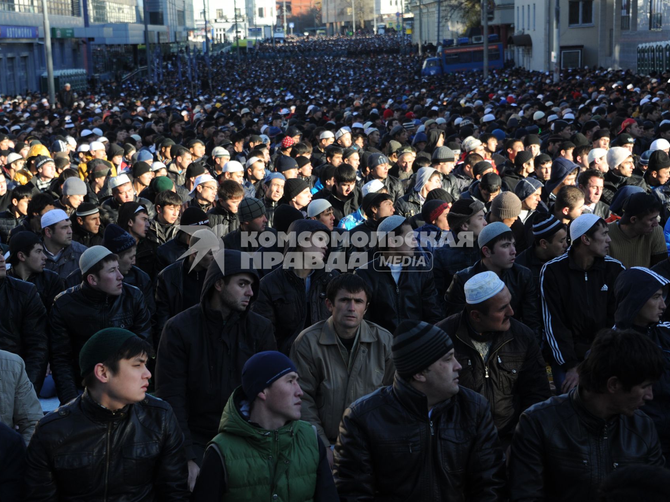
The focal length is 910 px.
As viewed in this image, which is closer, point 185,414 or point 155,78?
point 185,414

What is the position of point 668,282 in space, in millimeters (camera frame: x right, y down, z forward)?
(1855, 173, 5070)

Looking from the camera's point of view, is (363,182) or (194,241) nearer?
(194,241)

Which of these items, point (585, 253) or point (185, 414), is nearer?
point (185, 414)

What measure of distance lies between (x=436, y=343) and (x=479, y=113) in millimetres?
20680

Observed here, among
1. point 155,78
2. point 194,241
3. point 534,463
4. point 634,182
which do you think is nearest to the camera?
point 534,463

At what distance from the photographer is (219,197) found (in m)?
9.23

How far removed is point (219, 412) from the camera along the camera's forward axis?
517 centimetres

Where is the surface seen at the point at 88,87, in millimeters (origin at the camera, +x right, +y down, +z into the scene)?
(-16386, -10845, 60025)

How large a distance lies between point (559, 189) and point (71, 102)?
31542 mm

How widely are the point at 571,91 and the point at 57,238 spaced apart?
2509 cm

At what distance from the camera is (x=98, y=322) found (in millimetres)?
5940

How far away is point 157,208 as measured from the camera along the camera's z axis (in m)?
9.18

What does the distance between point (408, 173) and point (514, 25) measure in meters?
68.9

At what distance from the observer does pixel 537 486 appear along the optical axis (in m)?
4.00

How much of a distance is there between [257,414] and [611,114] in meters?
17.9

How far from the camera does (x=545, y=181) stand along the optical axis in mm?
11163

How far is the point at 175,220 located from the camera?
9049 millimetres

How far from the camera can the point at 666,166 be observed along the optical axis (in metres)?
9.98

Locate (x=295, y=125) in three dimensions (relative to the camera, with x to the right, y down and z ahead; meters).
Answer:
(-0.93, -2.94, 21.33)

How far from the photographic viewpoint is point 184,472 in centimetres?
421

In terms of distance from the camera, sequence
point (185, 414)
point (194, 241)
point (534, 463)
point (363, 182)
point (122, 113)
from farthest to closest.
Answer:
point (122, 113), point (363, 182), point (194, 241), point (185, 414), point (534, 463)

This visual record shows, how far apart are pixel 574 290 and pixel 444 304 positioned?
1.10 m
